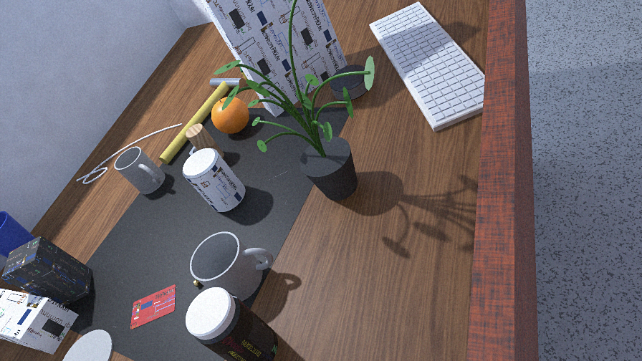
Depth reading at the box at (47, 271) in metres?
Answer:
0.764 m.
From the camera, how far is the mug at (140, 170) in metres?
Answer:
0.929 m.
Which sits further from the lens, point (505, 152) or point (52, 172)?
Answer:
Point (52, 172).
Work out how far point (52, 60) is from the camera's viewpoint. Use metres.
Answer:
1.121 m.
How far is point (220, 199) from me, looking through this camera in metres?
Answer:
0.802 m.
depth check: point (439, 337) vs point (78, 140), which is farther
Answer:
Point (78, 140).
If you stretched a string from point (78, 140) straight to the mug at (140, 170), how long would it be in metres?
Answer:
0.378 m.
